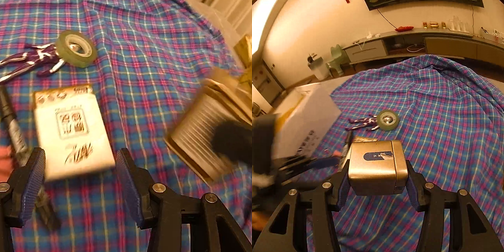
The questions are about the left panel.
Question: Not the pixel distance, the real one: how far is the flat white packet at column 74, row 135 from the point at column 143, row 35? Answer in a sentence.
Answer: They're about 7.4 in apart.

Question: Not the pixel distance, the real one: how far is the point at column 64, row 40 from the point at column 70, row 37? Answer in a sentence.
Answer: They're about 0.4 in apart.

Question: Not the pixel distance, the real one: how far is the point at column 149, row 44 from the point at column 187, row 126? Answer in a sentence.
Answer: They're about 7.3 in apart.

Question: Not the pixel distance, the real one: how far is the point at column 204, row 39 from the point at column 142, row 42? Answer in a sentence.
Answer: They're about 5.0 in apart.

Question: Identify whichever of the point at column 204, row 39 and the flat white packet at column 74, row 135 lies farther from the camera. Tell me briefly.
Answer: Looks like the point at column 204, row 39.

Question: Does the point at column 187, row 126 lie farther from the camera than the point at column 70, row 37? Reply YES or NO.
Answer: NO

